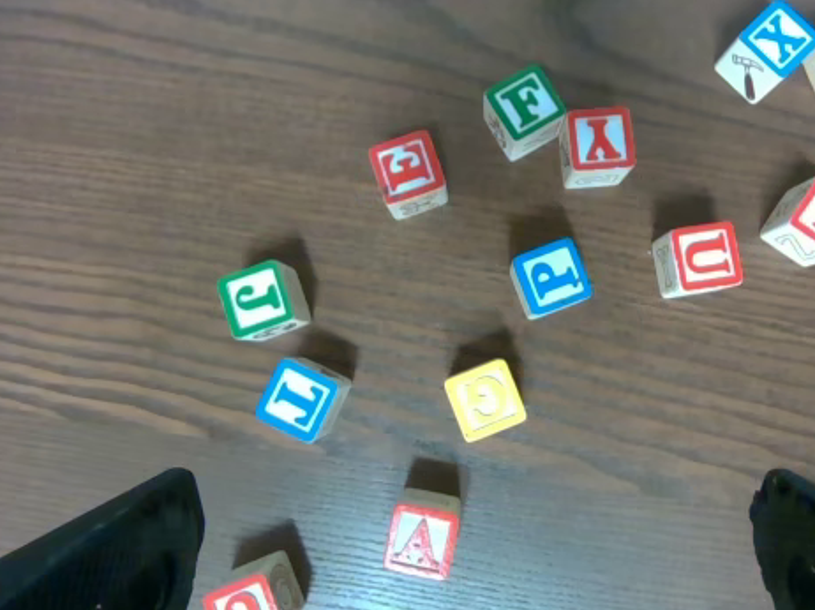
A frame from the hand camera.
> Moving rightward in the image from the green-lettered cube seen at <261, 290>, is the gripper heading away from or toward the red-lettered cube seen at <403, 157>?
toward
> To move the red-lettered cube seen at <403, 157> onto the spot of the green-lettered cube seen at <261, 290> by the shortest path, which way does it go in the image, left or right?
left
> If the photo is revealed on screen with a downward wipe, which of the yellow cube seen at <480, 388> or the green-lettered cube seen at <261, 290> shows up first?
the green-lettered cube
